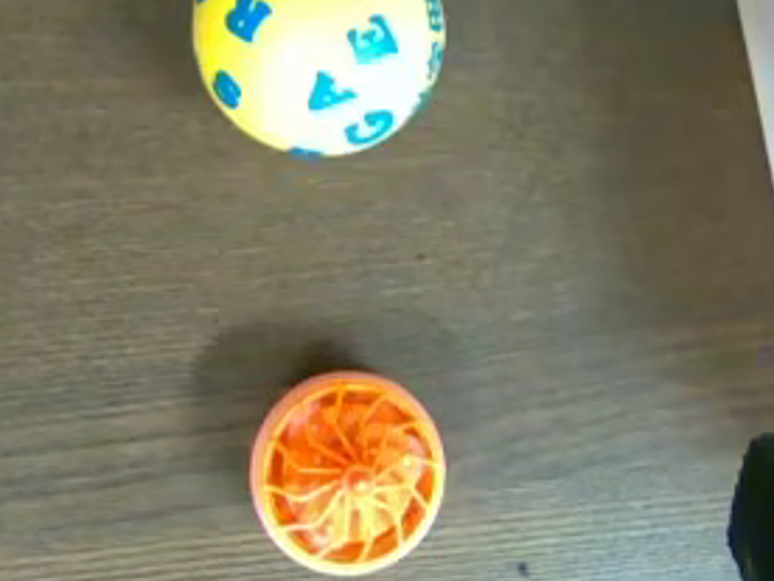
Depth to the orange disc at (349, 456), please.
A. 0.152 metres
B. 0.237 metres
B. 0.237 metres
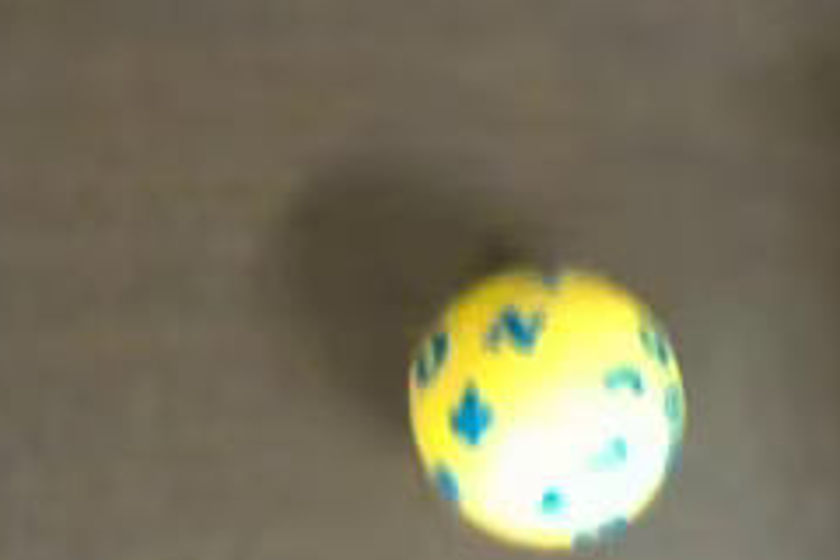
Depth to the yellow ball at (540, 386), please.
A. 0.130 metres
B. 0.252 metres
B. 0.252 metres
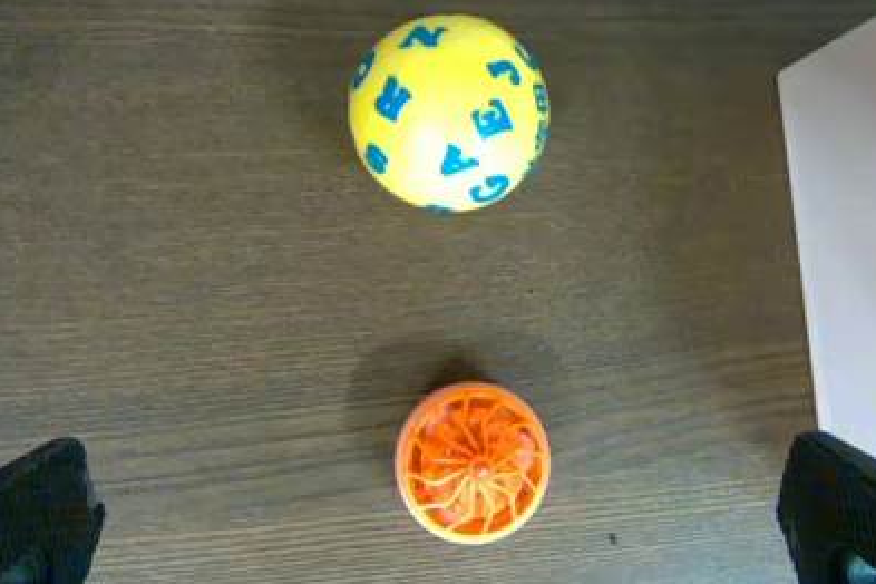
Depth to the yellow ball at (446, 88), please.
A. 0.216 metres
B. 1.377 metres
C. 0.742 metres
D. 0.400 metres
A. 0.216 metres
